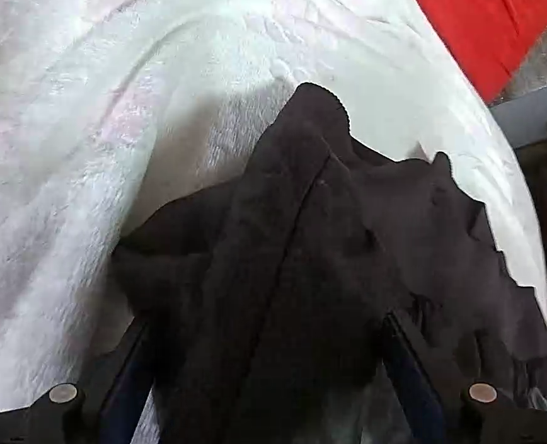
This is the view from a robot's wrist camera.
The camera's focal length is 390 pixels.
additional distance pixel (367, 82) beyond pixel (470, 426): 26.2 centimeters
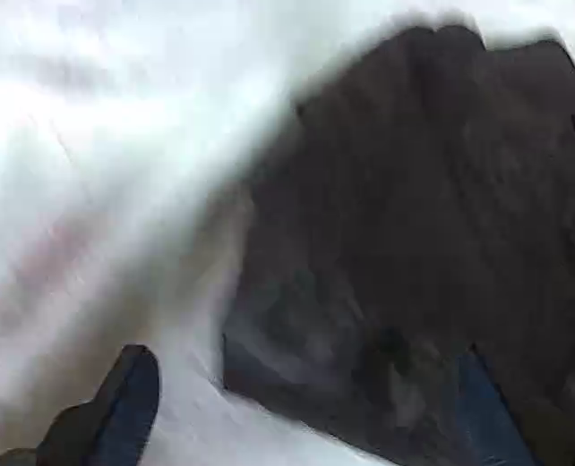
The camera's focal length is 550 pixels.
additional distance pixel (21, 326) beyond pixel (270, 306): 3.8 centimeters
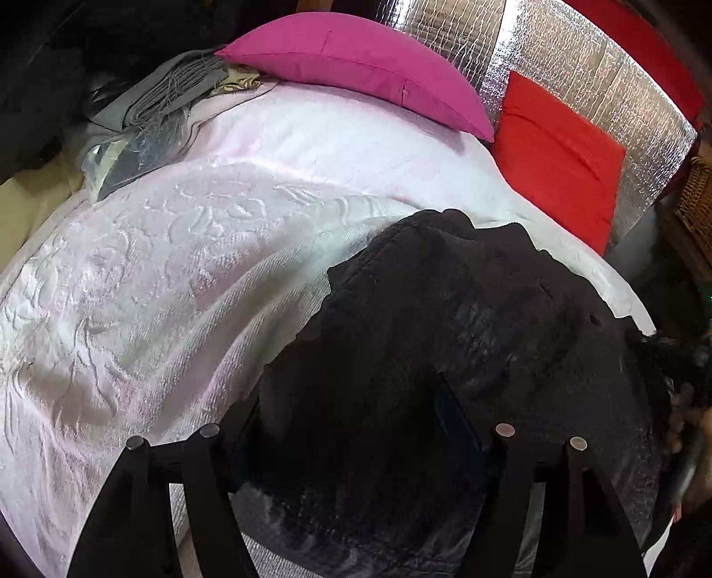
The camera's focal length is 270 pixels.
additional distance pixel (405, 144) beyond the white bedspread near (178, 266): 12.3 centimeters
